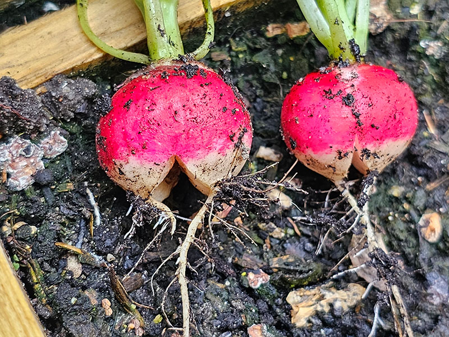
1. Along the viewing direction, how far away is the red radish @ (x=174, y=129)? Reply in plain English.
I'd estimate 0.168 m.
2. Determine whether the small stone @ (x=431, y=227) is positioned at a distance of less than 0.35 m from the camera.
yes
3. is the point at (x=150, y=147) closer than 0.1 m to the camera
no
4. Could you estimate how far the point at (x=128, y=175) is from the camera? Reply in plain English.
Estimated at 0.173 m.
